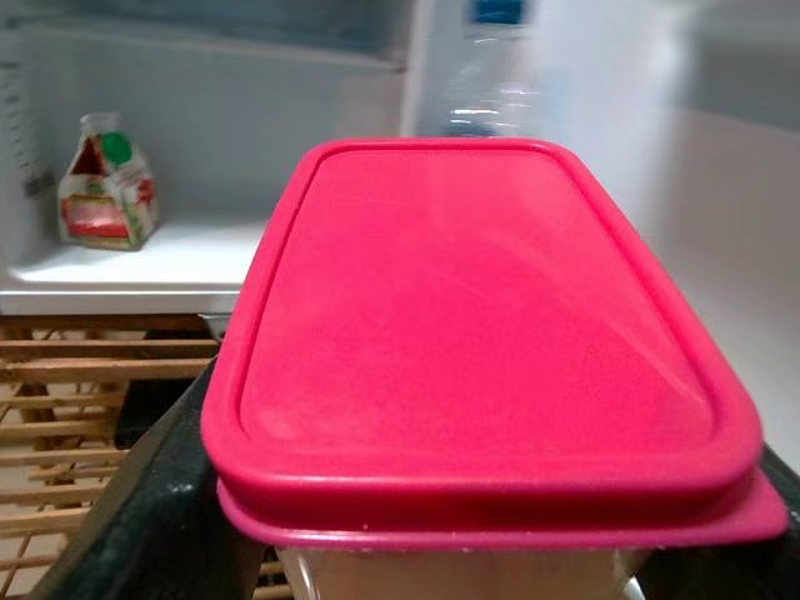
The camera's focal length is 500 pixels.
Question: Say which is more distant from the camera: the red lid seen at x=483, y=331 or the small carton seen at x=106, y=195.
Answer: The small carton lies farther out.

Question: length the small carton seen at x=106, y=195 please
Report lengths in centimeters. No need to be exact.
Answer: About 12 centimeters.

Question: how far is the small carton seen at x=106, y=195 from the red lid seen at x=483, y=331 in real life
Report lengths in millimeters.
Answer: Roughly 495 millimeters.

